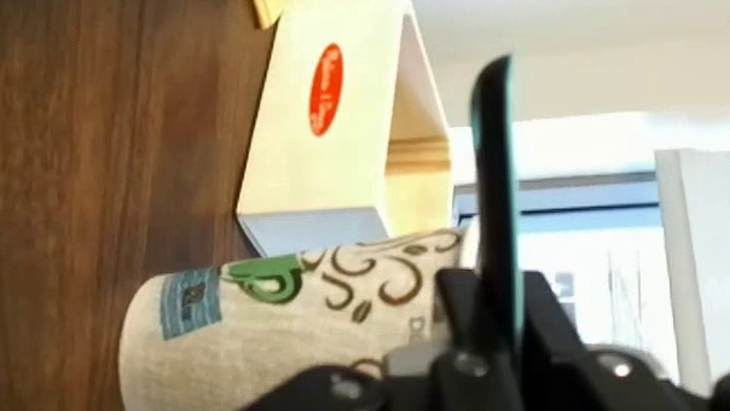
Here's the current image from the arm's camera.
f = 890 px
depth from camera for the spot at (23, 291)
23.3 cm.

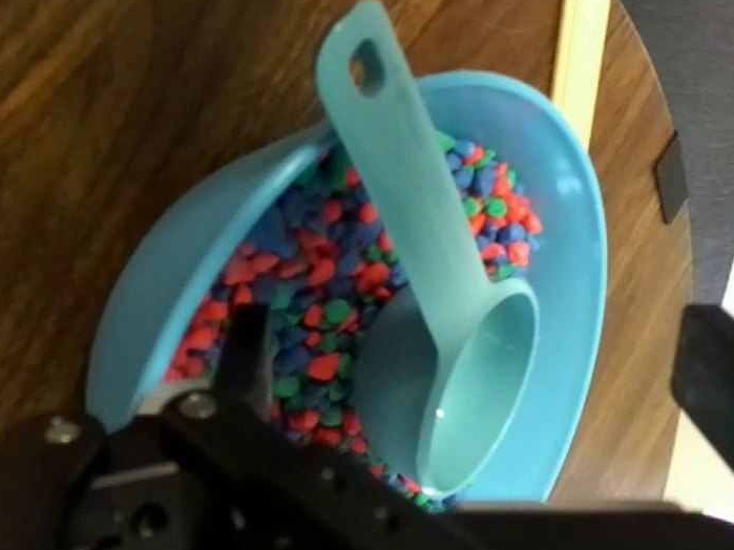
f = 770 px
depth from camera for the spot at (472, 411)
22.7 cm.

